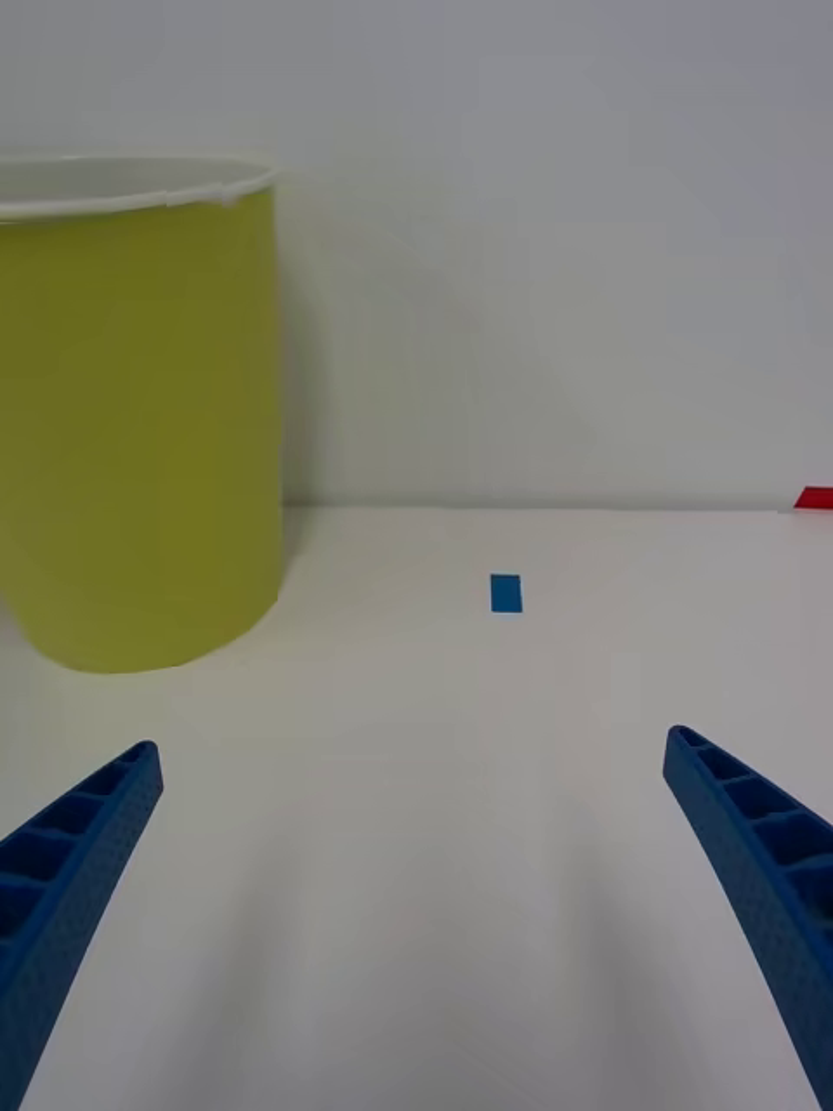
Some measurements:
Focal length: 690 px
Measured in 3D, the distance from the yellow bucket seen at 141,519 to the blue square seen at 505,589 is 0.22 meters.
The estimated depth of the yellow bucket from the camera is 0.31 meters.
